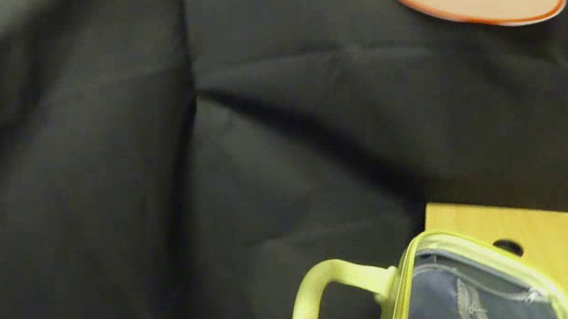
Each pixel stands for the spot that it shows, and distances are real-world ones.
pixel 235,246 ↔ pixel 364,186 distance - 28.2cm.
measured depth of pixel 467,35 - 35.2cm.
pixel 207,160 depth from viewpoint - 50.9cm.
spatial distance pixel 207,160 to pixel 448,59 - 44.0cm.
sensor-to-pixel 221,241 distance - 51.8cm.
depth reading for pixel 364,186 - 56.0cm.
